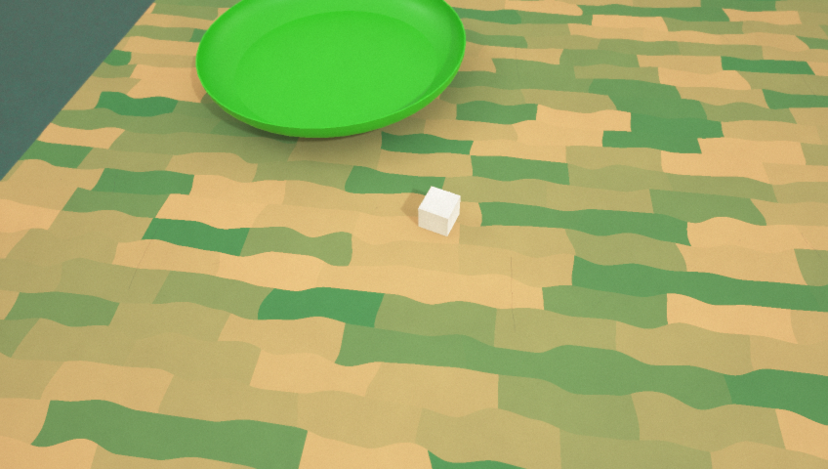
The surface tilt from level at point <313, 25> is 0°.
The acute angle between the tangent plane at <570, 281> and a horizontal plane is 0°.
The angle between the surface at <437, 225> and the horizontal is 90°.
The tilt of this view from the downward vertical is 37°.
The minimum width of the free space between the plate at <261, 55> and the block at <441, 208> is 6.2 cm.
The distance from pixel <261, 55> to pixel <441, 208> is 23.5 cm.
